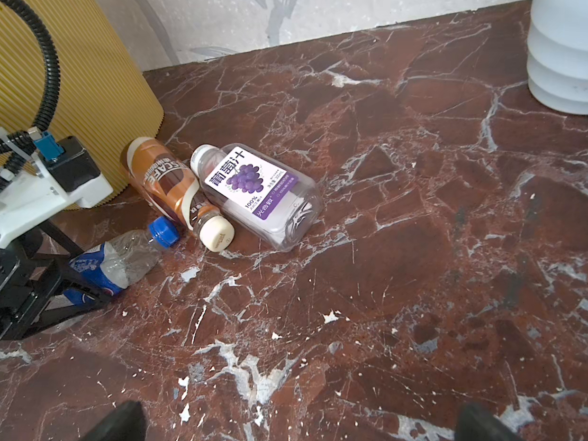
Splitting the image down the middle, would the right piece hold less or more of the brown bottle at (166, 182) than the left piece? less
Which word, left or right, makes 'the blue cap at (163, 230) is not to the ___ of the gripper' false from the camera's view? left
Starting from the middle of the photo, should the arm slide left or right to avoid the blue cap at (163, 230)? right
